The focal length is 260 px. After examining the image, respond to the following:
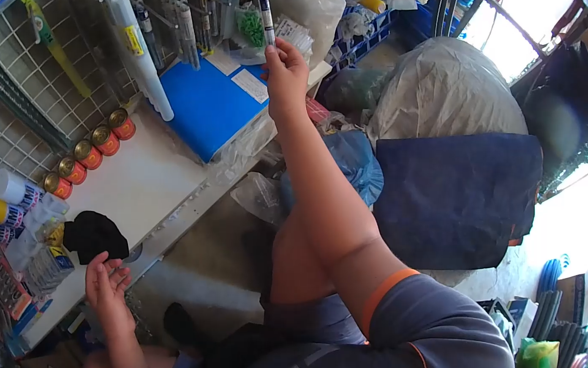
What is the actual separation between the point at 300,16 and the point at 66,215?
75.6cm

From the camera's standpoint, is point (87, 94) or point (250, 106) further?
point (250, 106)

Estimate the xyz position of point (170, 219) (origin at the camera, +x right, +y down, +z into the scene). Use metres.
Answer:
(-0.399, 0.122, 0.779)

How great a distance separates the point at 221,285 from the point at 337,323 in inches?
19.38

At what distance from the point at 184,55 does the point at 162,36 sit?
0.09 meters

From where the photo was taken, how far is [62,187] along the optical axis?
43.1 centimetres

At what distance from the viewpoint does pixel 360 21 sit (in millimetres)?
784

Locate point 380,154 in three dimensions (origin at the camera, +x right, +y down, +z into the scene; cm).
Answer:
(27.3, -8.7, 78.5)

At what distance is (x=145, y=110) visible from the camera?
1.871ft

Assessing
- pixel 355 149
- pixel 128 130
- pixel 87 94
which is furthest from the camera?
pixel 355 149

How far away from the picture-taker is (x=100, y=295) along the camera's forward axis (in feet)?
0.99

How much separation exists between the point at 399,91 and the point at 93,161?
0.93 meters

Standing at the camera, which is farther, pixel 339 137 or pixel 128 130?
pixel 339 137

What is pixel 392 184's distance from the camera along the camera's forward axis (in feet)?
2.50

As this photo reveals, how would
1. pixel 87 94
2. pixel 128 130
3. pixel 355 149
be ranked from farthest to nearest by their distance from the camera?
pixel 355 149 → pixel 128 130 → pixel 87 94

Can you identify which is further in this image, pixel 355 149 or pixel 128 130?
pixel 355 149

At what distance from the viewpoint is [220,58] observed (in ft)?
1.88

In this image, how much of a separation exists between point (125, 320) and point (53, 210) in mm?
325

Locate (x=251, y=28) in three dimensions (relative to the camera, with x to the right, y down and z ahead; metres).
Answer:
(-0.087, -0.363, 0.525)

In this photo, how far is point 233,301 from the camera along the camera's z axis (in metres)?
0.78

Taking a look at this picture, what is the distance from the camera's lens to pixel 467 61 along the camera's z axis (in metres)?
0.67

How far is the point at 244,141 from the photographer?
0.59m

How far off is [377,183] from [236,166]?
15.78 inches
